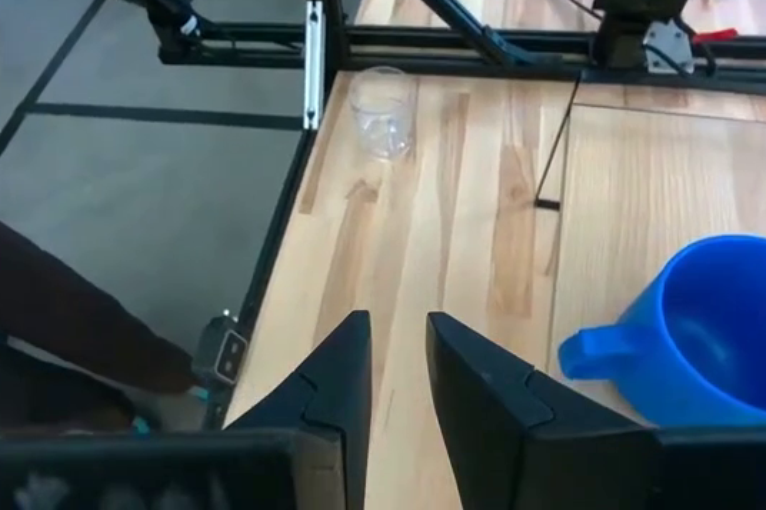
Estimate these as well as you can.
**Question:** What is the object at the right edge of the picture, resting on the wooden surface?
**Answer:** a blue mug

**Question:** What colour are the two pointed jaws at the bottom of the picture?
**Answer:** black

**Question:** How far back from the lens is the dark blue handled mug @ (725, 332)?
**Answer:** about 26.7 cm

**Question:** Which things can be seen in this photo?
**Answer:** A blue mug, a clear cup, a wooden tabletop, black metal rails and two black gripper jaws are in view.

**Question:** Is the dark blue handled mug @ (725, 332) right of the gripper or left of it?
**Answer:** right

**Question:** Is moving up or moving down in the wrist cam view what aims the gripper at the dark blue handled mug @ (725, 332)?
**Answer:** down

